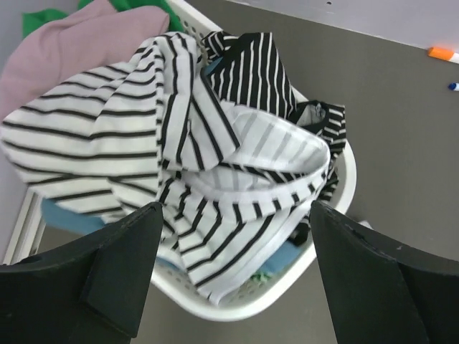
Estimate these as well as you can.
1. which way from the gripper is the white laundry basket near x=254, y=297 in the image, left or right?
right
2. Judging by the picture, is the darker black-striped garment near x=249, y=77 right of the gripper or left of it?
right
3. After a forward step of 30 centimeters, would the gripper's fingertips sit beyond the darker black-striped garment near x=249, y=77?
yes
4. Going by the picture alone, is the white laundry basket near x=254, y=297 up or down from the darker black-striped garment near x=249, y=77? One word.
down
